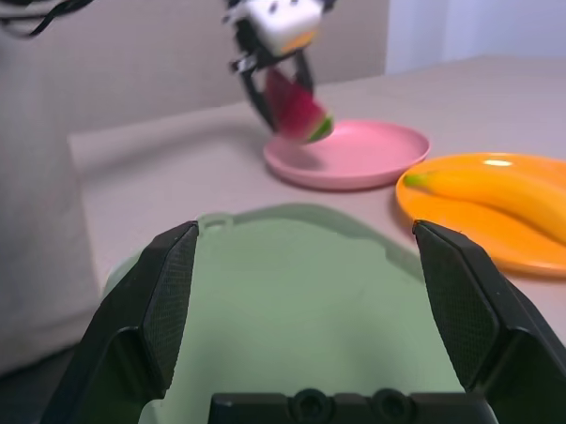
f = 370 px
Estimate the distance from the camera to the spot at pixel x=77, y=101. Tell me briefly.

I'd estimate 86.0 centimeters.

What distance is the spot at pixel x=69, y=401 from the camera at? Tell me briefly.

The camera is 6.4 centimeters from the spot at pixel x=69, y=401.

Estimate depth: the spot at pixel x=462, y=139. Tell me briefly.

Depth: 47.0 centimeters.

